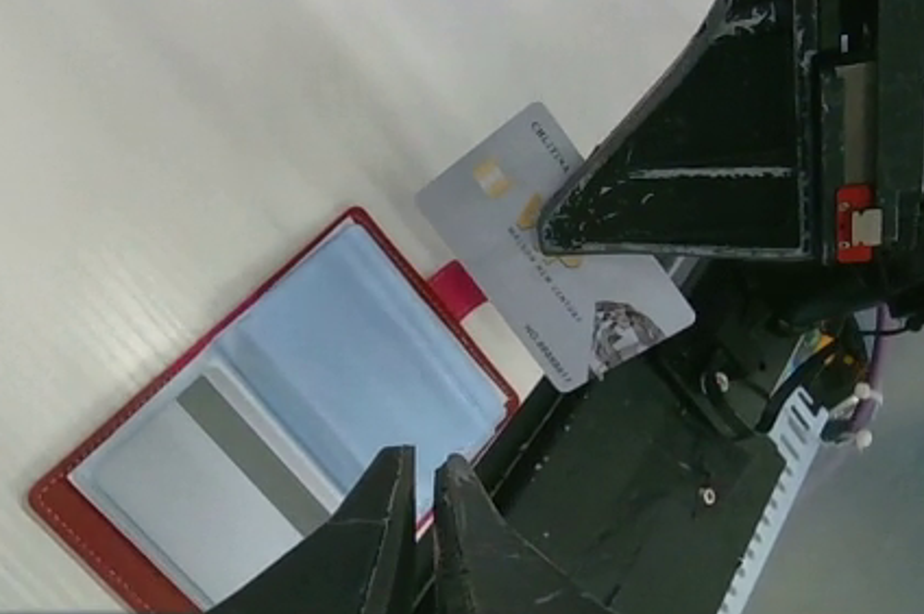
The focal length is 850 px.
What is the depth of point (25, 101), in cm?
27.1
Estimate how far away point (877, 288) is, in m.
0.375
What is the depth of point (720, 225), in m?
0.239
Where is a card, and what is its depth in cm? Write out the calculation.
Pixel: (589, 310)
Edge pixels: (475, 149), (632, 358)
Apparent span = √((632 - 475)² + (358 - 149)²) = 261 px
Physical span ≈ 8.5 cm
Distance from the camera = focal length × physical span / apparent span = 850 × 8.5 / 261 = 27.7 cm
